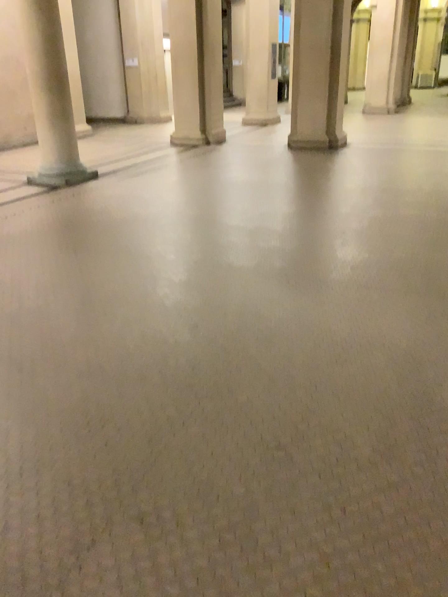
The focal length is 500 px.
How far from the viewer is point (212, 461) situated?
6.59 ft

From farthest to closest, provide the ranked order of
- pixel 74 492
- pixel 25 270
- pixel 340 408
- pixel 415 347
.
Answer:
1. pixel 25 270
2. pixel 415 347
3. pixel 340 408
4. pixel 74 492

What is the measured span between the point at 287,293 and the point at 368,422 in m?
1.47

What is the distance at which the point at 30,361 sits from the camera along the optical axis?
2.76 metres

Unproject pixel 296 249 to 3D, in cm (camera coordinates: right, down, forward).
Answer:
(66, -38, 444)

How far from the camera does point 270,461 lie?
6.56 ft

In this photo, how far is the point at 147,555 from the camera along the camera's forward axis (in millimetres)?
1622

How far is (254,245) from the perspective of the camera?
4.58 meters

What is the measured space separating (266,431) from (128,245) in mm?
2907

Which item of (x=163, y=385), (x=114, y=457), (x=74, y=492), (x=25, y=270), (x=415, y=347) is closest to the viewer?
(x=74, y=492)

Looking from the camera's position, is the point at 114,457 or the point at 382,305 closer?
the point at 114,457

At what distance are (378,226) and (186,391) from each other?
129 inches

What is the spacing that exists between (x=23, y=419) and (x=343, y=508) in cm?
146

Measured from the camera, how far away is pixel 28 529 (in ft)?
5.68

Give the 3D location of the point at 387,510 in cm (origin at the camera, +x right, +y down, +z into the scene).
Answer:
(58, 78, 176)

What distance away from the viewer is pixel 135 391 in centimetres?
246

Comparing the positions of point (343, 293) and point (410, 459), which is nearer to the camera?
point (410, 459)

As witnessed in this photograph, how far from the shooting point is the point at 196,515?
5.78 ft

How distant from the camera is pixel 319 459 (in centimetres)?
200

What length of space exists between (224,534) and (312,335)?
1479 millimetres

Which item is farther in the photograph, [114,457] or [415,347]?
[415,347]

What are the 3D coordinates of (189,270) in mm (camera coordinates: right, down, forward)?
(-276, -174, 4023)

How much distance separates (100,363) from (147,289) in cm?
106
